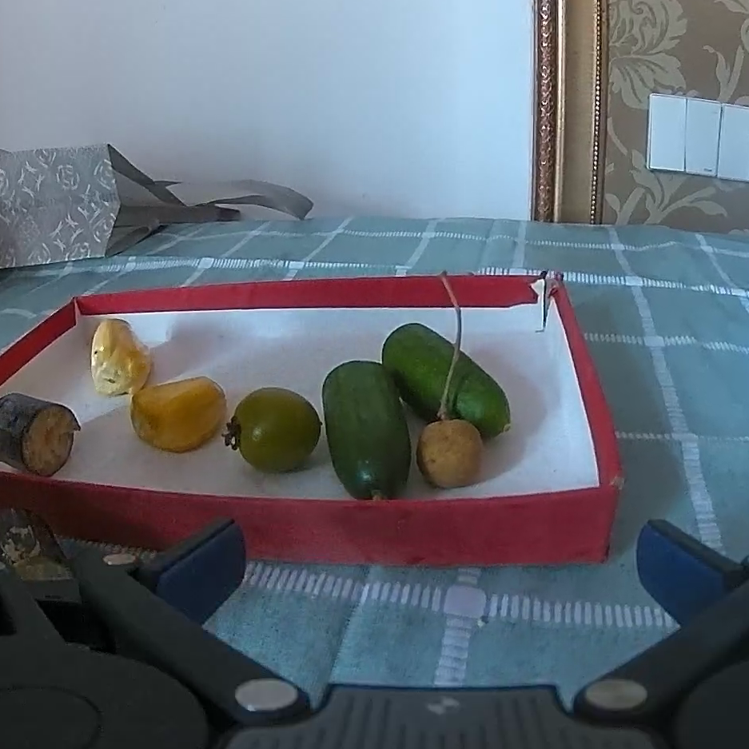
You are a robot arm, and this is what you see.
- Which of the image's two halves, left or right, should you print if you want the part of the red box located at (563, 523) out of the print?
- left
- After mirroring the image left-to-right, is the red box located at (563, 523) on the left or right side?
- left
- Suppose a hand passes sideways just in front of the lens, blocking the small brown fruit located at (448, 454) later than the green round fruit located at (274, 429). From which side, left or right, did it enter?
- left
